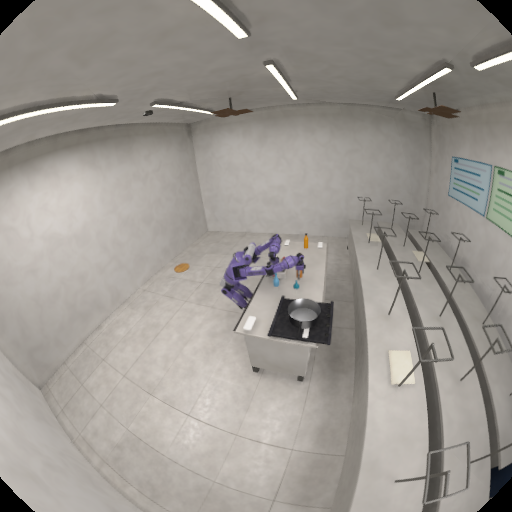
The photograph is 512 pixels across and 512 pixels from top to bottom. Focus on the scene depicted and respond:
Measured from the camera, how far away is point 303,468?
113.3 centimetres

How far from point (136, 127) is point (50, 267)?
3.32 meters

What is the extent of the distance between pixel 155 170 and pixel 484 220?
664.8 cm

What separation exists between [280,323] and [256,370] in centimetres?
88.7

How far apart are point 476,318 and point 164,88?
5.08m

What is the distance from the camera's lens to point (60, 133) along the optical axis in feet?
5.86

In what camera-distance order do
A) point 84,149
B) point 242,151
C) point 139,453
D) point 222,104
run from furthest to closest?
point 242,151, point 222,104, point 84,149, point 139,453

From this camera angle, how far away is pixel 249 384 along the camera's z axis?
6.888 feet

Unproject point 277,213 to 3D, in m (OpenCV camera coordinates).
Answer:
(0.597, -1.179, 5.553)

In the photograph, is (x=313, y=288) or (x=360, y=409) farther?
(x=313, y=288)

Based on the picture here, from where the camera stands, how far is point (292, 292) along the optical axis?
2239mm

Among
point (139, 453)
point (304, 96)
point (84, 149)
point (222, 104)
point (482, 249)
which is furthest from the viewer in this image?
point (222, 104)

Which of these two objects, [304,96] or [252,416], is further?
[304,96]

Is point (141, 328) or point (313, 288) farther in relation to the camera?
point (141, 328)

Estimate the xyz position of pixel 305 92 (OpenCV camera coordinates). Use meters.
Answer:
(0.954, -3.151, 2.964)

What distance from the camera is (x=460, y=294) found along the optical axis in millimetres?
1746

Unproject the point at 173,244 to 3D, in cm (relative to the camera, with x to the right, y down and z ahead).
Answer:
(-219.2, -30.6, 511.3)

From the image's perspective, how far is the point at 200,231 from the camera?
6250 millimetres

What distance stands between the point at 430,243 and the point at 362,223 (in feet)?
5.13

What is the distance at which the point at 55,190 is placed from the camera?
6.609ft

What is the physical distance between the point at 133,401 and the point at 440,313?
12.628ft

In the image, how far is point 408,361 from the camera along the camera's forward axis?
128.1cm

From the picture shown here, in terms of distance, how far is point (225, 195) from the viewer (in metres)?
5.79
